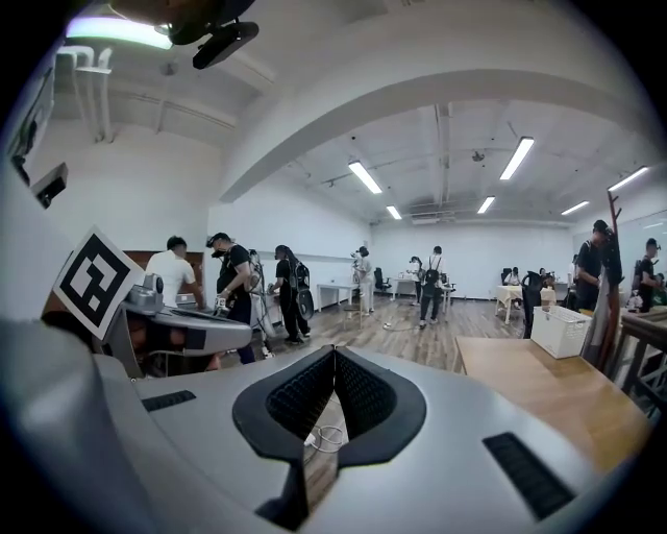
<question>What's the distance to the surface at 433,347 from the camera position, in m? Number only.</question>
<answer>1.963</answer>
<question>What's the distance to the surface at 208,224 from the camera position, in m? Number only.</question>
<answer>1.603</answer>
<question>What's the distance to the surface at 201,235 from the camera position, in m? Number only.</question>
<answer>1.550</answer>
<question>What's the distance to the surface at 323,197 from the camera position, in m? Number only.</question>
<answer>3.432</answer>
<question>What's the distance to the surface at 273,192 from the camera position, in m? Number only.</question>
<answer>2.367</answer>
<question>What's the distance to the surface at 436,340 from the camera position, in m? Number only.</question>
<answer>2.165</answer>
